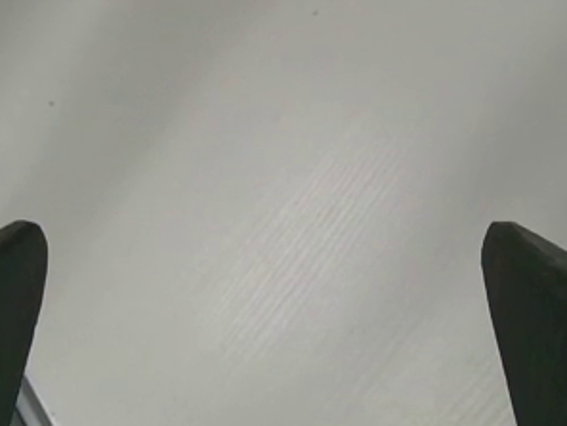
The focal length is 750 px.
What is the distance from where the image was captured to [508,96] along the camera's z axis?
14.74 inches

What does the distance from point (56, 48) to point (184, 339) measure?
26.3cm

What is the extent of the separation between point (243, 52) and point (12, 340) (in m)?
0.361

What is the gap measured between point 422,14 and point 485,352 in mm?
184

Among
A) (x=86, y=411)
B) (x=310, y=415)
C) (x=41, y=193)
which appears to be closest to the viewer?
(x=310, y=415)

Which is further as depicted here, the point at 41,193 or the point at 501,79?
the point at 41,193

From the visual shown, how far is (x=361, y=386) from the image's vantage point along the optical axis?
0.383 meters

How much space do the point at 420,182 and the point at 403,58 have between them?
7.3cm

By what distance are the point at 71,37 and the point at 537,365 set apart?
0.509m

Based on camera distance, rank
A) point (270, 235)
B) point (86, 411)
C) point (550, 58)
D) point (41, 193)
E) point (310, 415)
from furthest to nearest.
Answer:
1. point (41, 193)
2. point (86, 411)
3. point (270, 235)
4. point (310, 415)
5. point (550, 58)

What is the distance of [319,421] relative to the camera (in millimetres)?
390

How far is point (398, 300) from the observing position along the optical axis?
1.254 ft

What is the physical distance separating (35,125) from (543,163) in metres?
0.374

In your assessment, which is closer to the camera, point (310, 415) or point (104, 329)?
point (310, 415)

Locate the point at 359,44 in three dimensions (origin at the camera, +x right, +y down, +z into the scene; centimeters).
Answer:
(4.4, -9.8, 42.7)

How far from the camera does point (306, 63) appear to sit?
444 millimetres

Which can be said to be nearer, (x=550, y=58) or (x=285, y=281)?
(x=550, y=58)

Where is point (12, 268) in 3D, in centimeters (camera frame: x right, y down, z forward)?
(-4.7, 0.9, 13.1)

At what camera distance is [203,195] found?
1.512ft

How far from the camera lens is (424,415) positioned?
0.363 m

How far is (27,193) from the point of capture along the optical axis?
21.49 inches

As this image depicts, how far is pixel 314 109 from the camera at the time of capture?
43.3 cm

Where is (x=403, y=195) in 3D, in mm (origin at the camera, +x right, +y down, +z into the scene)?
(63, -10, 393)
